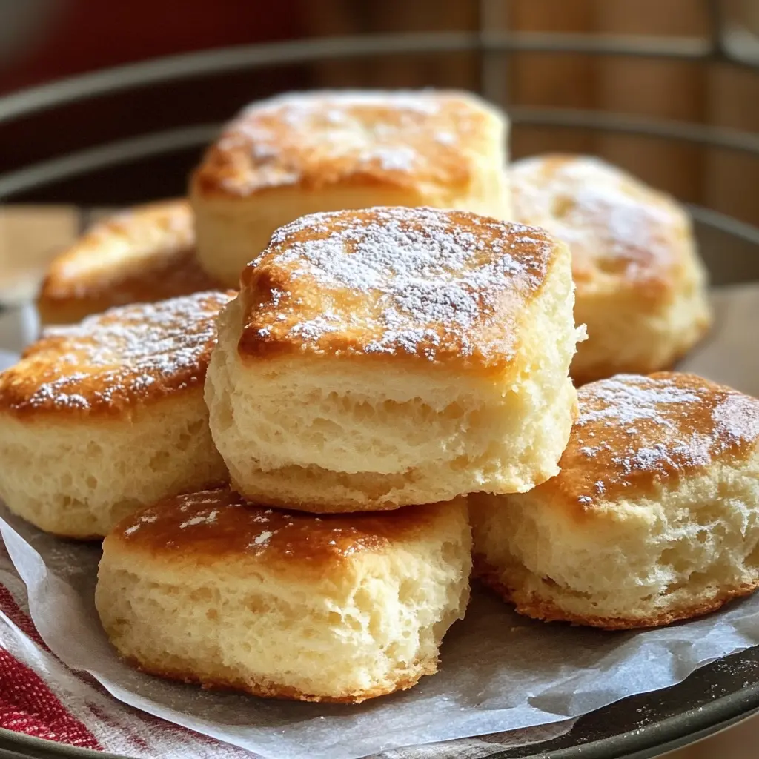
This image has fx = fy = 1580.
### the baked good at <393, 362>, width
Give it in mm. Roughly is fine.
Maybe 67 mm.

### how big is the biscuit at <286, 596> lengthwise
Give it in mm. Roughly is fine.
Roughly 65 mm.

